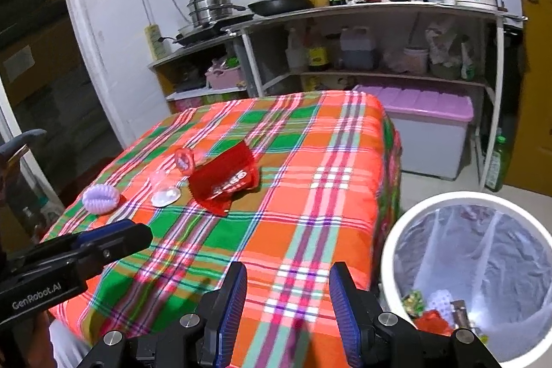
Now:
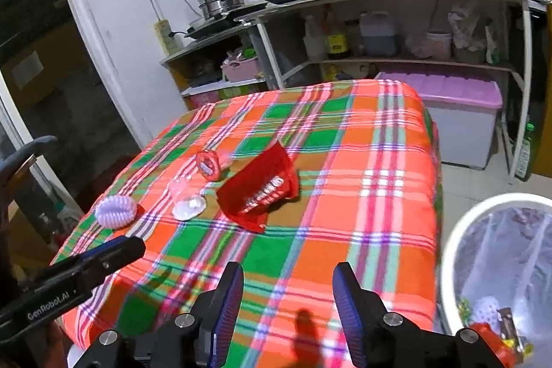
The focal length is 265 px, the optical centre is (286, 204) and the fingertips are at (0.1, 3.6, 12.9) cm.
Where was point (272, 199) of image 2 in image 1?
[235, 189]
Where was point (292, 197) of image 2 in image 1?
[253, 188]
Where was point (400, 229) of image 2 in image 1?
[341, 214]
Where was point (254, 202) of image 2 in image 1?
[220, 190]
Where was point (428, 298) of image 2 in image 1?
[362, 271]
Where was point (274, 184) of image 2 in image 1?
[238, 177]
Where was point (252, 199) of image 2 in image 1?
[219, 188]
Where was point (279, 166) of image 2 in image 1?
[244, 162]
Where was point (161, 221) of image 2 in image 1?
[140, 208]
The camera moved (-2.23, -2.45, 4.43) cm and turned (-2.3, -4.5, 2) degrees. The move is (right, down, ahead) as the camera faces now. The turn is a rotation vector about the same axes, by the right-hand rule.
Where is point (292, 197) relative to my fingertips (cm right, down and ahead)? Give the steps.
Same point in image 1: (253, 188)
Lens distortion: small
Without the rotation = (253, 188) rotated by (2.3, 4.5, -2) degrees = (273, 178)
Disparity in x = 273 - 292 = -19 px
Pixels from centre = 273 - 286 = -13 px
Depth = (focal length × move right - pixels from centre × move ahead) / disparity = (265 × (-2.23) - (-13) × 4.43) / (-19) = (-590.95 - (-57.59)) / (-19) = -533.36 / (-19) = 28.1 cm
Right of the camera = (x - centre x) × depth / focal length = (292 - 286) × 28.1 / 265 = 0.6 cm
Down from the camera = (y - centre y) × depth / focal length = (197 - 204) × 28.1 / 265 = -0.7 cm
Offset = (right, down, depth) - fingertips = (0.6, -0.7, 28.1) - (0.1, 3.6, 12.9) = (0.5, -4.3, 15.2) cm
Between the fingers? no
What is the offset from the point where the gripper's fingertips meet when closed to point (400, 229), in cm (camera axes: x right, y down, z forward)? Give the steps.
Same point in image 1: (341, 214)
Lens distortion: too large to triangulate
Depth by eye ≈ 21.2 cm
Right of the camera ≈ 9.9 cm
Down from the camera ≈ 2.2 cm
Offset = (right, down, depth) - fingertips = (9.9, 2.2, 21.2) - (0.1, 3.6, 12.9) = (9.8, -1.4, 8.3) cm
Between the fingers? no
